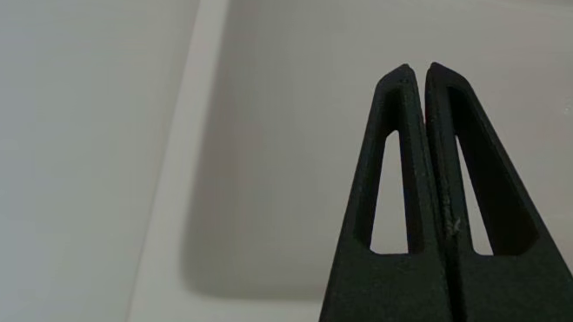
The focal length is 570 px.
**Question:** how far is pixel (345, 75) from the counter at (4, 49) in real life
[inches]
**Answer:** 8.3 in.

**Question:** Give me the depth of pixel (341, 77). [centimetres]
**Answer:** 38.7 cm.

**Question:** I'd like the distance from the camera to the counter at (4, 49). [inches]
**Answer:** 14.1 in.

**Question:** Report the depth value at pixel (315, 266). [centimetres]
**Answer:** 31.1 cm.

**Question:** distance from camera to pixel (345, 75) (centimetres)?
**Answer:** 39.0 cm.

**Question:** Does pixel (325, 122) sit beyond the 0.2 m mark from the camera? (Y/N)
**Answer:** Y.

